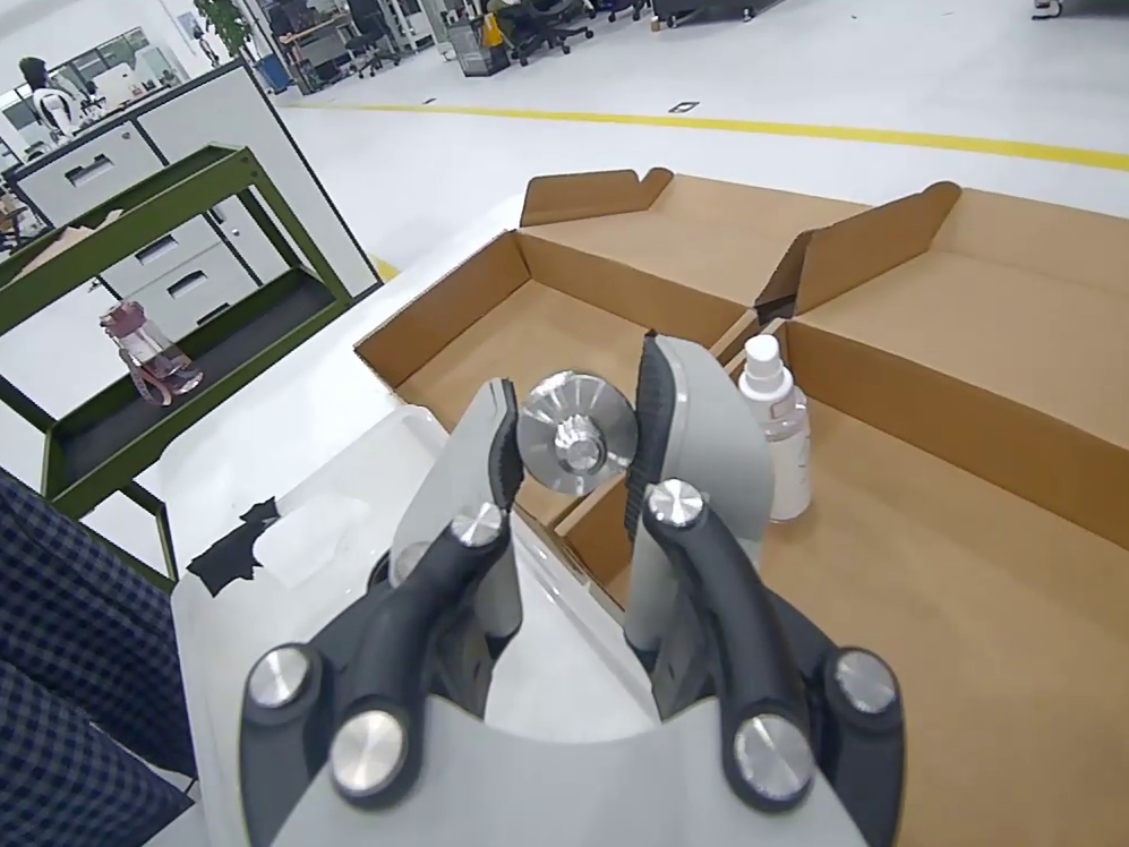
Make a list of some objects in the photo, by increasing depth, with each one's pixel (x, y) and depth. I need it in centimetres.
- white spray bottle: [769, 388]; 26.5 cm
- brown cardboard box: [595, 263]; 51.1 cm
- pink water bottle: [160, 370]; 111.6 cm

